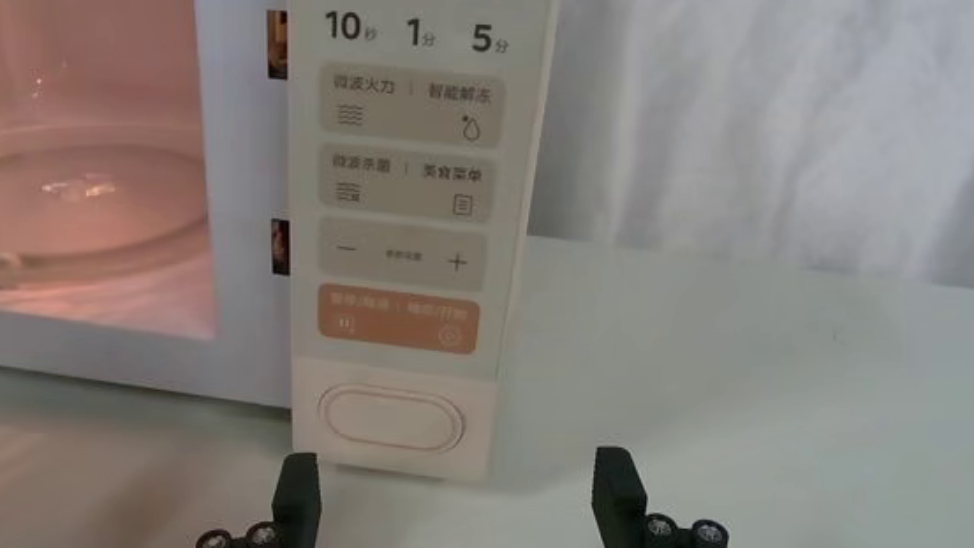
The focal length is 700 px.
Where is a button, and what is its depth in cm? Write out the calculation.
Position in the image: (402, 420)
Endpoints: (318, 407), (461, 428)
Apparent span = √((461 − 318)² + (428 − 407)²) = 145 px
Real span ≈ 5.7 cm
Distance from the camera = focal length × real span ÷ apparent span = 700 × 5.7 ÷ 145 = 27.5 cm
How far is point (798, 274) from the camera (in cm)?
51.1
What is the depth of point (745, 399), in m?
0.371
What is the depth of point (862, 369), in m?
0.406
